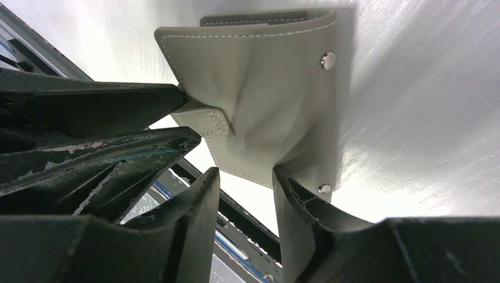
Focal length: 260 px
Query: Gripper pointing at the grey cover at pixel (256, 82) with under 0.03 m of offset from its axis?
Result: no
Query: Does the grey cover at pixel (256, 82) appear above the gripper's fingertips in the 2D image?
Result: yes
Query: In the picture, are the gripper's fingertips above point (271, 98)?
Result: no
